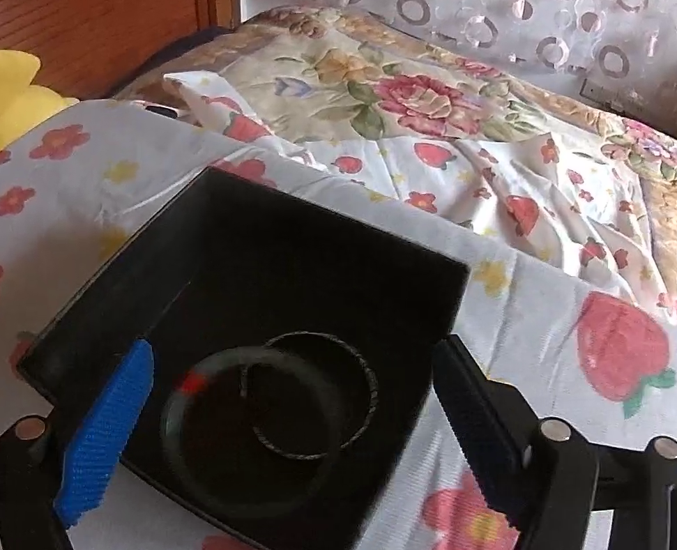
Give the depth of point (x=67, y=115) relative to the camera. Tell me briefly.
Answer: Roughly 0.318 m from the viewpoint.
How far from the camera would you say point (x=170, y=153) is? Tell me briefly.
Answer: Roughly 0.288 m.
How far does point (x=96, y=255) sit from point (x=302, y=216)? Tell me briefly.
Answer: About 0.134 m.
